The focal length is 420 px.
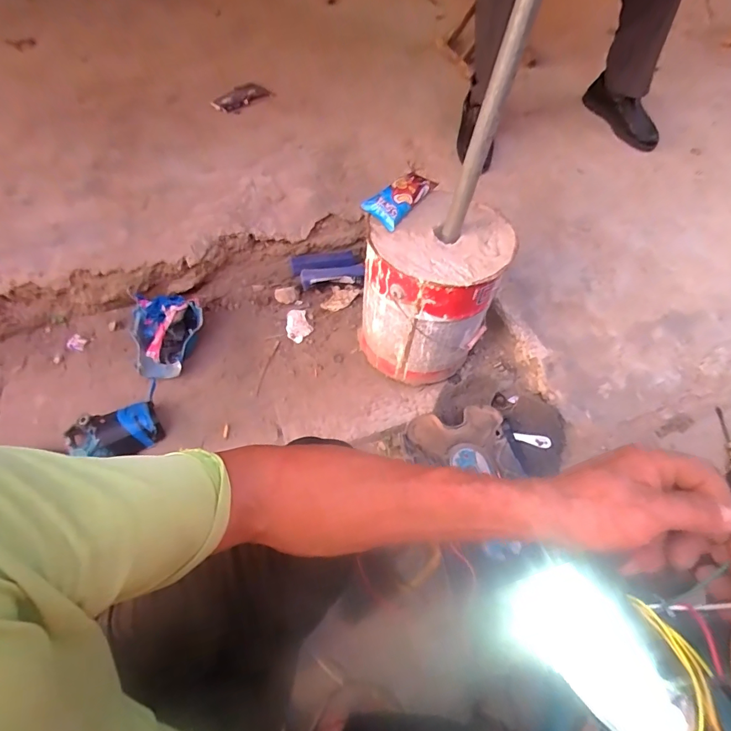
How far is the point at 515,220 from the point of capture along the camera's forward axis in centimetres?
122.4

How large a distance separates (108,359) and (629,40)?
1737 mm

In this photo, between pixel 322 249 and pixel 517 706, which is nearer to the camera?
pixel 517 706

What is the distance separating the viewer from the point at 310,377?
41.99 inches

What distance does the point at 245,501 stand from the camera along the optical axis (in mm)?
335

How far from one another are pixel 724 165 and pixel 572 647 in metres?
1.60

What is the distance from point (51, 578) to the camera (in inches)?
8.82

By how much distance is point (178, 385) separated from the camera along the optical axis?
1055mm

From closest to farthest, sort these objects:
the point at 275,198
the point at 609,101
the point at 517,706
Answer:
the point at 517,706
the point at 275,198
the point at 609,101

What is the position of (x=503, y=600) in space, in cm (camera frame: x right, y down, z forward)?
(18.0, 30.6, 55.2)

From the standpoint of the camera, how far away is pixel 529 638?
527 millimetres

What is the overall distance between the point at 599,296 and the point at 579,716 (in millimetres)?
942

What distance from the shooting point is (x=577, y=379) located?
101.8cm

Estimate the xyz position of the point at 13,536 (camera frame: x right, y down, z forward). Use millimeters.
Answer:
(-172, 83, 208)

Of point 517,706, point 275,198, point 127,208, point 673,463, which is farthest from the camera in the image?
point 275,198

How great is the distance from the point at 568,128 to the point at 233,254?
3.802 feet

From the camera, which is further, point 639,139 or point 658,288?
point 639,139

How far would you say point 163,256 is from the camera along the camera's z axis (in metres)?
1.08

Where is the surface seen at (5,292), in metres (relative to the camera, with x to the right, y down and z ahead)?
(-0.892, -0.180, 1.052)

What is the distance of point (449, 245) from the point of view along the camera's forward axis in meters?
0.82

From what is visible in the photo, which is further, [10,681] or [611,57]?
[611,57]

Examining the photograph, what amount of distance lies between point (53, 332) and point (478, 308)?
107.8 centimetres

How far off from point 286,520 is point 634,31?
5.390 feet
